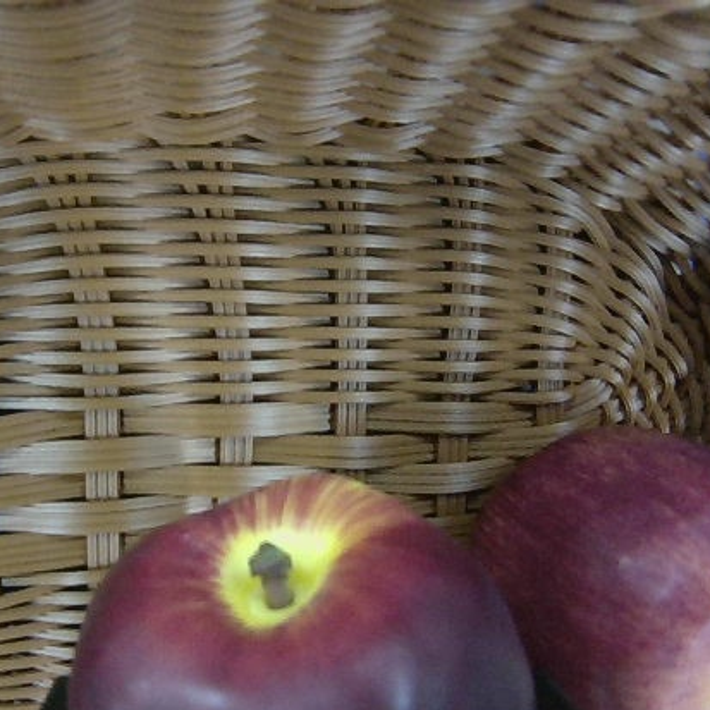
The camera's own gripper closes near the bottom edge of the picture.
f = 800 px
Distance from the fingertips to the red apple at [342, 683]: 0.050 m.
